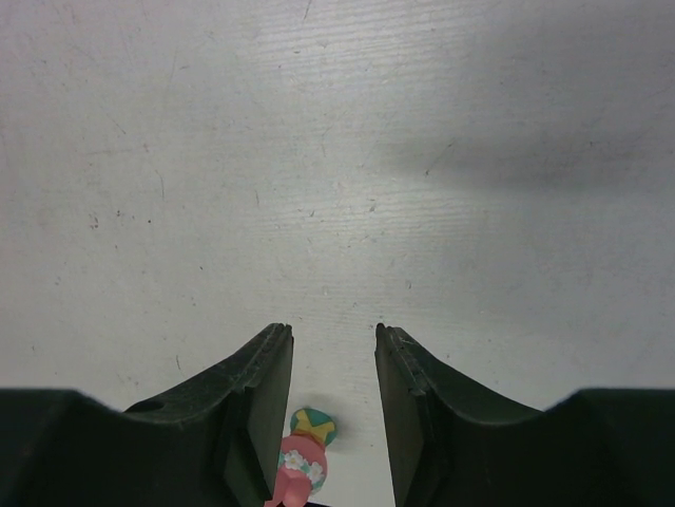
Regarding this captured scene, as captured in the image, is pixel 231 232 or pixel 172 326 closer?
pixel 231 232

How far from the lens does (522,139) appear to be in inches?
7.87

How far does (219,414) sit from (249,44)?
0.676ft

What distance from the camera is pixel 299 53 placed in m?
0.212

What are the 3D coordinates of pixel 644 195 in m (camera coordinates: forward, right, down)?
(0.195, 0.147, -0.027)

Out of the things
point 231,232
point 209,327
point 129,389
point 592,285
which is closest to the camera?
point 592,285

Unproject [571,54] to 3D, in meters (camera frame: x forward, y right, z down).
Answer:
(0.180, 0.104, -0.087)

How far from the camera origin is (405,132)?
0.214 metres

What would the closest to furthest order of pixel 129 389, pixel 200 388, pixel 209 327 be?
pixel 200 388 < pixel 209 327 < pixel 129 389

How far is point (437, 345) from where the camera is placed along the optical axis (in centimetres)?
26.2

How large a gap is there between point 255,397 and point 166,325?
271 mm

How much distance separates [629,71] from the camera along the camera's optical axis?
17.7 cm

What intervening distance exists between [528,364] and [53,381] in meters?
0.428

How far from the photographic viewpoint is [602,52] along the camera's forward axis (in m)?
0.177

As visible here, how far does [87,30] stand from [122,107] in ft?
0.147

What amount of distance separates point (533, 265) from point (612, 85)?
3.65 inches

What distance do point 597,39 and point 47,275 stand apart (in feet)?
1.320

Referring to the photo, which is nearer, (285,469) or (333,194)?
(333,194)

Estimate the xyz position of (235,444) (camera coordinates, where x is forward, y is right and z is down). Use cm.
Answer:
(6.8, -1.7, 3.2)

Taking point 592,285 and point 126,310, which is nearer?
point 592,285

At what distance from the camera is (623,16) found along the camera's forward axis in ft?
0.557

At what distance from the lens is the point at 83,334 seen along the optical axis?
36.0 cm

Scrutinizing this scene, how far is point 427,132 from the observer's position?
21.1 centimetres
